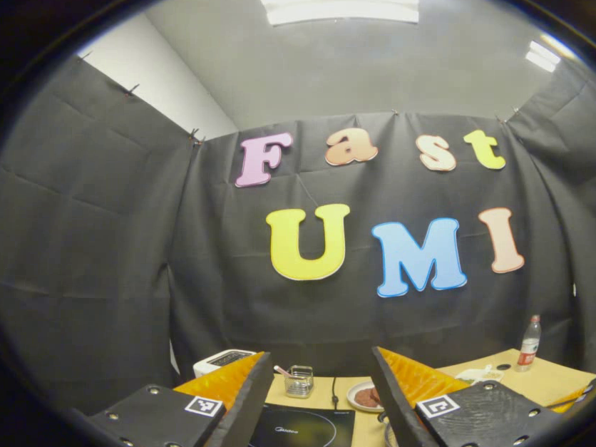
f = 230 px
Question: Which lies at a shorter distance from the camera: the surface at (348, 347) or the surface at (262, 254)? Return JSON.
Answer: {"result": "surface at (348, 347)"}

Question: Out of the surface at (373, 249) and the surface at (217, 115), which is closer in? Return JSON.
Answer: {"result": "surface at (373, 249)"}

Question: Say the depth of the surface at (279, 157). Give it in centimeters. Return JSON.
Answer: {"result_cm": 109.8}

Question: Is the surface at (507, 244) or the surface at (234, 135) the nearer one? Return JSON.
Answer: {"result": "surface at (507, 244)"}

